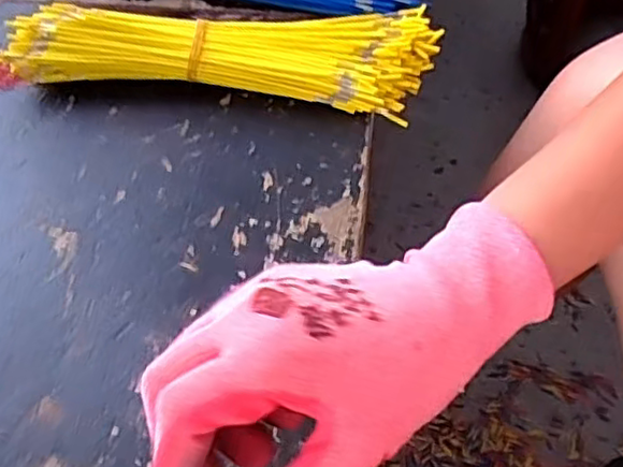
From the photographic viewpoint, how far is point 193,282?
370 millimetres

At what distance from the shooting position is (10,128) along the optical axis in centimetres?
44.1

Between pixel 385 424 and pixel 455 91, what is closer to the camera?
pixel 385 424

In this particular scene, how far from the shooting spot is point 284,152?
41.6 centimetres

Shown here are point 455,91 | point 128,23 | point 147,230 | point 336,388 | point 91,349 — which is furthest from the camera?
point 455,91

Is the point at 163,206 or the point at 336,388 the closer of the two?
the point at 336,388

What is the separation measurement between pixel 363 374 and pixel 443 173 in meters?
0.90

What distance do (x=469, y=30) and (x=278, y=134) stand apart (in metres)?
0.94

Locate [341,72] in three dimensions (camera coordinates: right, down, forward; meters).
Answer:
(0.017, -0.095, 0.422)

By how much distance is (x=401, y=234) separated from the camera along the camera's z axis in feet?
3.39

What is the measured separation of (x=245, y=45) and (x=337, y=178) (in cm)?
10.4

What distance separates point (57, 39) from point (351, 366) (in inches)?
12.44

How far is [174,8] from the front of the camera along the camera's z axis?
1.617 ft

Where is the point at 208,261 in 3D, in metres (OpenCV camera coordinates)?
(-0.056, 0.015, 0.378)

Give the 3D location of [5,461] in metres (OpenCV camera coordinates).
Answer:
(-0.145, 0.108, 0.325)

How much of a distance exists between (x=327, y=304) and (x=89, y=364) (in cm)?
16.8

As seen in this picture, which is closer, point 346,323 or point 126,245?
point 346,323

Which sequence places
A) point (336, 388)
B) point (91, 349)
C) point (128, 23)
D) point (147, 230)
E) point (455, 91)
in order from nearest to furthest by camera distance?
point (336, 388), point (91, 349), point (147, 230), point (128, 23), point (455, 91)

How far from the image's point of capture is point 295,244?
379 millimetres

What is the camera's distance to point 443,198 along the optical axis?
1070 mm

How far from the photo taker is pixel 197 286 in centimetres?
36.9

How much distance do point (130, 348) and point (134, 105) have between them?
0.17 meters

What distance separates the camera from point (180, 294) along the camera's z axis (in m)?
0.37
